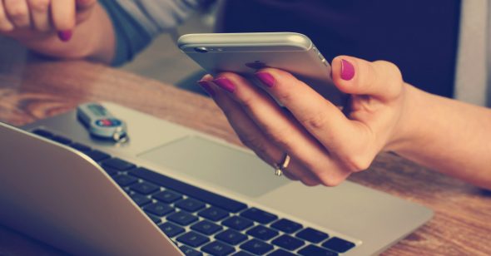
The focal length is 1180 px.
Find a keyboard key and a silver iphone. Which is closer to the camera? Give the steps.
Keyboard key: pixel (190, 190), depth: about 67.3 cm
Silver iphone: pixel (262, 56), depth: about 57.5 cm
Comparison: 57.5 < 67.3
Answer: silver iphone
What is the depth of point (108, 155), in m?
0.716
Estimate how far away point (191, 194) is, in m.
0.667
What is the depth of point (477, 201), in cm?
71.6
